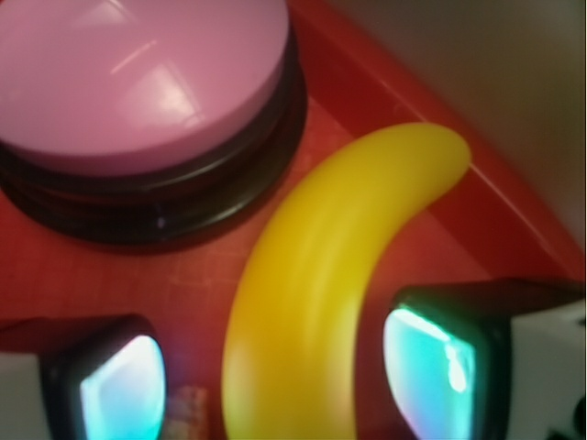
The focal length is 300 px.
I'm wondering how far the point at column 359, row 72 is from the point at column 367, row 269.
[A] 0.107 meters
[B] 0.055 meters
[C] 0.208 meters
B
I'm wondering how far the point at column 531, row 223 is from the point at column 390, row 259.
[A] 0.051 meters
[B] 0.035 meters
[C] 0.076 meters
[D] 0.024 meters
B
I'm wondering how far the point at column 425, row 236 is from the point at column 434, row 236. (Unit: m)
0.003 meters
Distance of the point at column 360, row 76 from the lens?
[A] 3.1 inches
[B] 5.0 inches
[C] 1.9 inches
A
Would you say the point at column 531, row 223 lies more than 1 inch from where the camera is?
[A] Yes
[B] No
A
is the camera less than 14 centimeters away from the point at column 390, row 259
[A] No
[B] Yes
B
